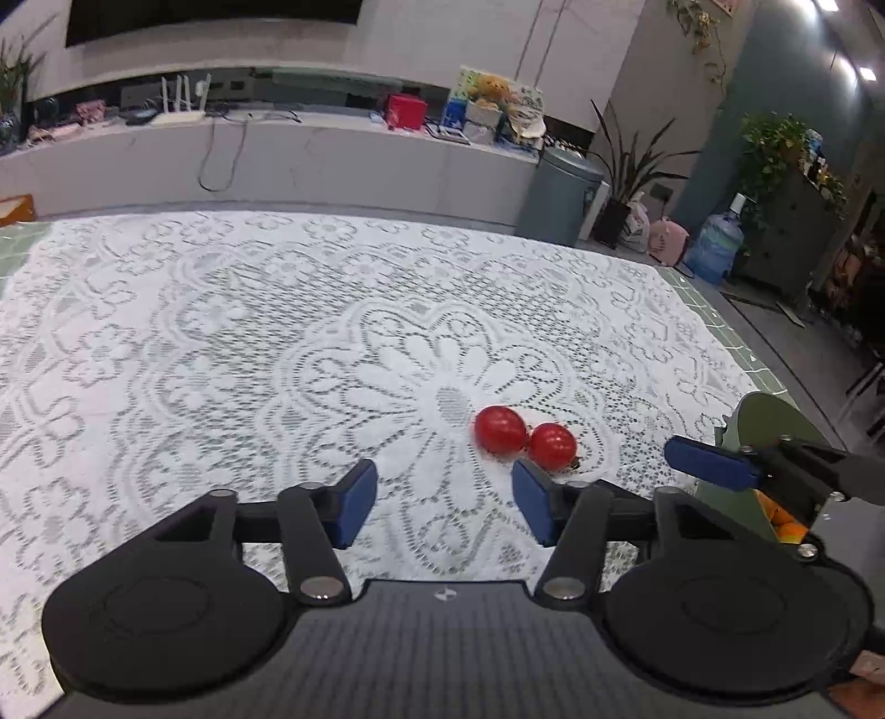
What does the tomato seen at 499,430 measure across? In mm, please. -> Just about 34 mm.
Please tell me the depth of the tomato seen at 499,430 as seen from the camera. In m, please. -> About 0.253 m from the camera.
